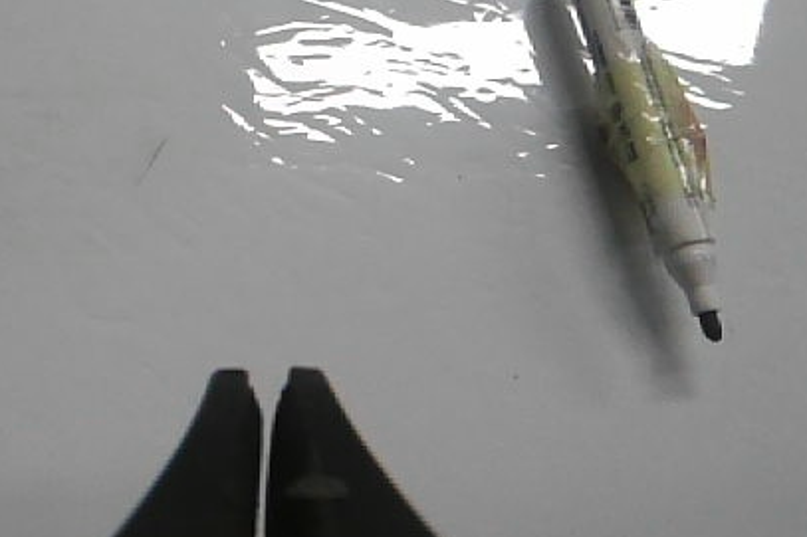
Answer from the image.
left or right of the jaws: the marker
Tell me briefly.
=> My answer: right.
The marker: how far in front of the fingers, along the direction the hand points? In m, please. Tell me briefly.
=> About 0.161 m.
